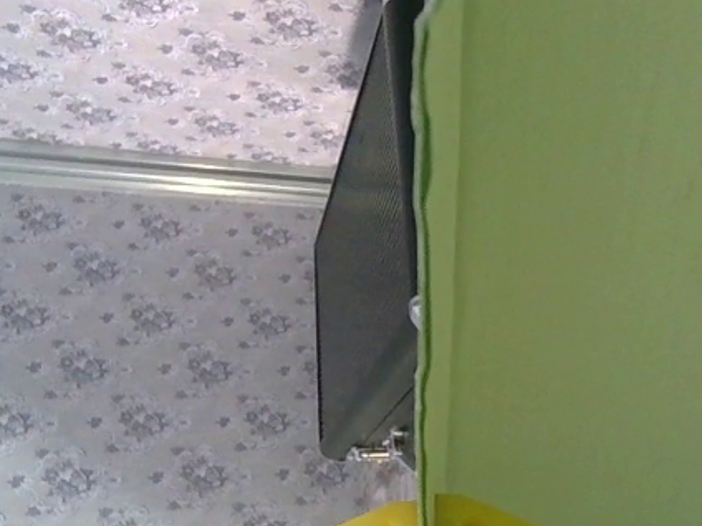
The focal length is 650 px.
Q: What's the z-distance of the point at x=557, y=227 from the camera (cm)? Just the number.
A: 13.2
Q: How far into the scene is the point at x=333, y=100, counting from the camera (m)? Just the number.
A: 0.716
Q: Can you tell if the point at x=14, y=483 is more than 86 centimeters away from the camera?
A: Nope
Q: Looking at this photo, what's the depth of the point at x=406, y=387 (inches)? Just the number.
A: 13.2
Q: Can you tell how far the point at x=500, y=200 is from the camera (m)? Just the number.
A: 0.129
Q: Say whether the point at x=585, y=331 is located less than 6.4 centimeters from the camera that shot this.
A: Nope
